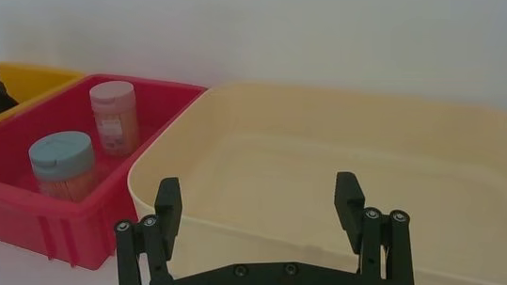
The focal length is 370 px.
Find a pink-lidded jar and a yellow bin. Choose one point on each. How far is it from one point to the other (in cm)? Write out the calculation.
Pink-lidded jar: at (113, 97), depth ≈ 41.3 cm
Yellow bin: at (29, 83), depth ≈ 54.2 cm
Difference in the image plane ≈ 17.2 cm
Depth difference = 54.2 − 41.3 = 12.9 cm
Straight-line distance = √(difference in the image plane² + depth difference²) = √(17.2² + 12.9²) = 21.5 cm
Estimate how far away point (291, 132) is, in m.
0.474
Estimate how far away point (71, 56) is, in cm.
54.1
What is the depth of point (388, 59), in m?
0.420
